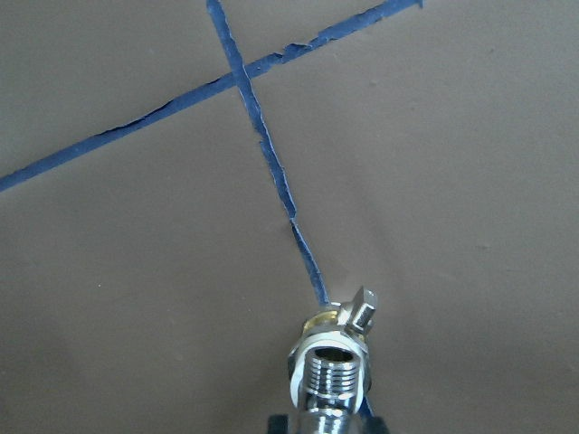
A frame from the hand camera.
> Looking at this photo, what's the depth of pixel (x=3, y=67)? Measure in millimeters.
319 mm
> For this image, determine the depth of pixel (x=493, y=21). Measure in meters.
0.260 m
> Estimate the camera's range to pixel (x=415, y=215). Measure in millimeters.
272 mm
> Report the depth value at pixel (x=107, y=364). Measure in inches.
12.3 in
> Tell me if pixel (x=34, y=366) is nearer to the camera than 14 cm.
no
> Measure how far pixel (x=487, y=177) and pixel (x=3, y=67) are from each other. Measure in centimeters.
36.0 cm
